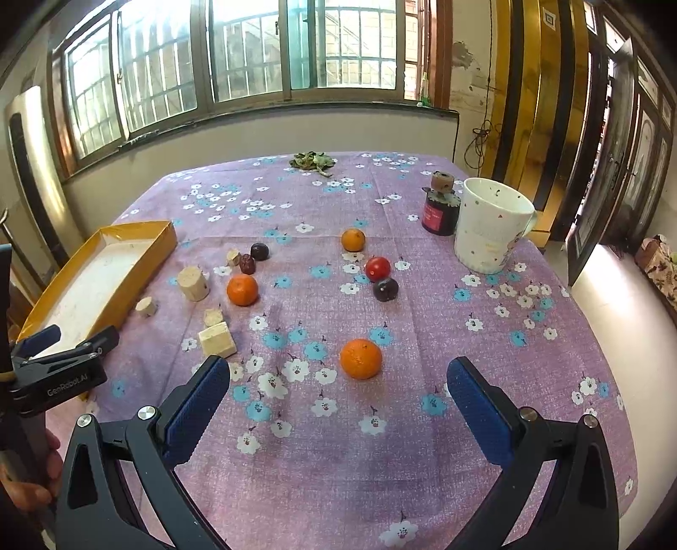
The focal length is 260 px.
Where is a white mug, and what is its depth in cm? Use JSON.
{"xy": [494, 216], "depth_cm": 24.7}
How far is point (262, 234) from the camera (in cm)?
38.2
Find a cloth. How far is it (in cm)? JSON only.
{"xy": [323, 459], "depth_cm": 16.5}
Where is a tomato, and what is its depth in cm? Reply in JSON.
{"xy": [377, 268], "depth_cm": 28.8}
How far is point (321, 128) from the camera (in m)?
1.163
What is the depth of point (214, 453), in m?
0.162
